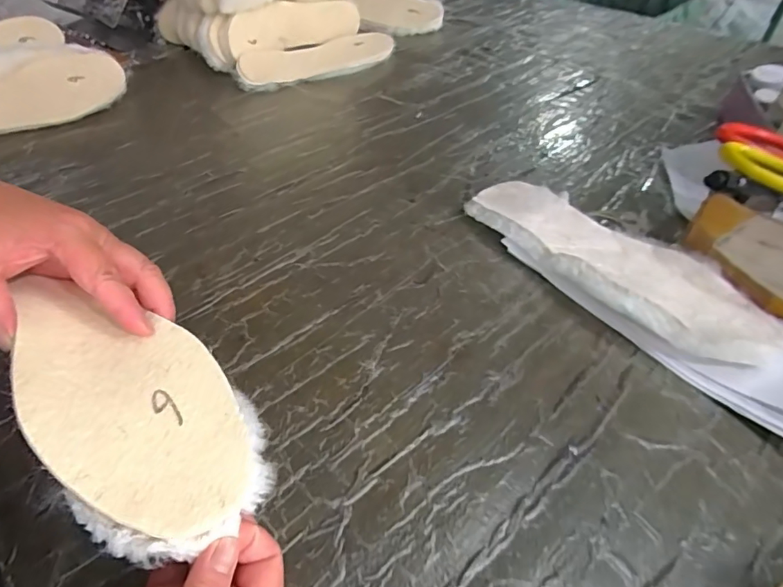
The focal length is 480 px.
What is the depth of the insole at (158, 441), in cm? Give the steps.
Edge pixels: (18, 278), (195, 558)
Physical size ≈ 18.8 cm
Size in pixels = √((195 - 18)² + (558 - 278)²) = 331 px
Distance from the camera = focal length · physical size / size in pixels = 480 · 18.8 / 331 = 27.3 cm
